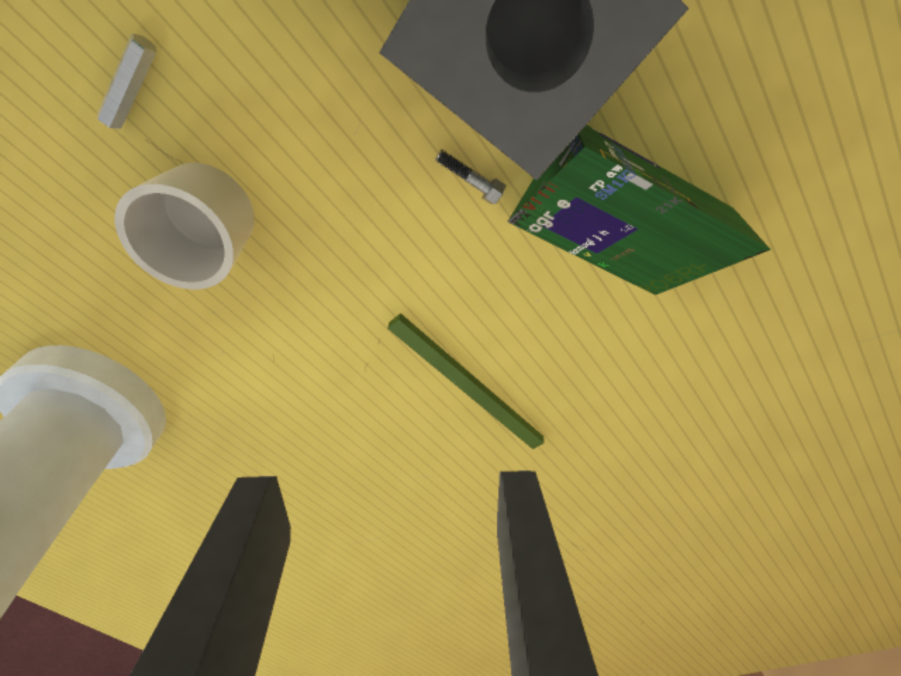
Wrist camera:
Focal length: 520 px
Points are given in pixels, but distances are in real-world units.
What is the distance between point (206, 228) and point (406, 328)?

roughly 10.6 cm

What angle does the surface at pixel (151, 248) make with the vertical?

roughly 4 degrees

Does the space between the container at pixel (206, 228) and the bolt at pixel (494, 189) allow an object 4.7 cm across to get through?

yes

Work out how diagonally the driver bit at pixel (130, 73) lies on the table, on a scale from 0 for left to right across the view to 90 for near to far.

roughly 48 degrees

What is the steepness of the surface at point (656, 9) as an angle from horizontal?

roughly 0 degrees

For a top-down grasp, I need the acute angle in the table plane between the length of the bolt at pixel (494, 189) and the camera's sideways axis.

roughly 33 degrees

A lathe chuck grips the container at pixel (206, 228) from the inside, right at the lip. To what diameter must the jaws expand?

roughly 4.1 cm

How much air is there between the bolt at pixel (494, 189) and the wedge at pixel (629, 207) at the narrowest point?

roughly 1.0 cm

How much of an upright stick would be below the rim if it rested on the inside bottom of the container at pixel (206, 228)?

roughly 2.8 cm

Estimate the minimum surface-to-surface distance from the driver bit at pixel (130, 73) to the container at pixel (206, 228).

roughly 2.2 cm

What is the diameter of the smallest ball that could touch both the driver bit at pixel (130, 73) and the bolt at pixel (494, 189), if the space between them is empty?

roughly 11.3 cm

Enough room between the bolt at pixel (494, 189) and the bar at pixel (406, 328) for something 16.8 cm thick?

no

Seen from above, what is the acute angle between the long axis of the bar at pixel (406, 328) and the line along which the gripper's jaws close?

roughly 47 degrees

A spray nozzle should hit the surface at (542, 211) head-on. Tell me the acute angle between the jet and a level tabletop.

roughly 53 degrees

